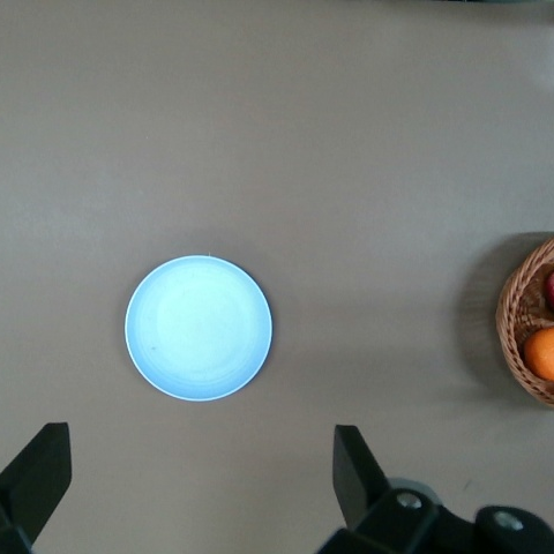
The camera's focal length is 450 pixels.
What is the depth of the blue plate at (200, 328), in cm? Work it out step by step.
Actual span: about 20.2 cm
Edges: (198, 255), (198, 401)
Apparent span = 401 - 255 = 146 px
Distance = focal length * actual span / apparent span = 450 * 20.2 / 146 = 62.3 cm
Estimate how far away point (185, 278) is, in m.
0.62
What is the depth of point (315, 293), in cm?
63.3
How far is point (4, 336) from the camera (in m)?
0.64
